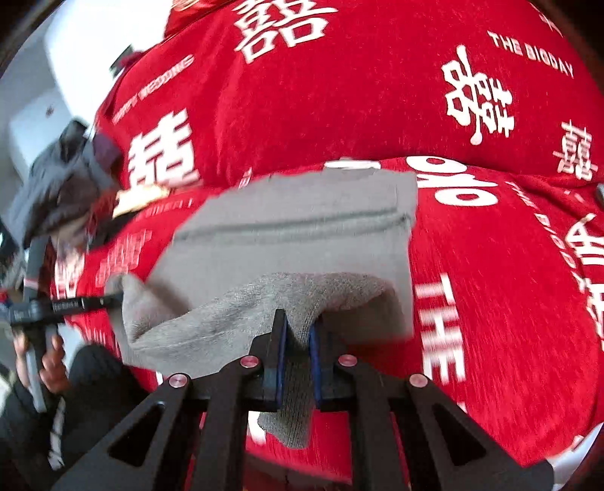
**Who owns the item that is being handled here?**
I can't tell from the photo who owns it.

**what is distance between the point at (167, 83) and the garment at (294, 241)
Give it in m. Just the number.**
0.679

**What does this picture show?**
A black gripper holds part of a grey knitted garment lying on red bedding printed with white Chinese characters and English words, while a hand at the left holds another black gripper near the fabric.

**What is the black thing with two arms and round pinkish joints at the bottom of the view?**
It is a gripper.

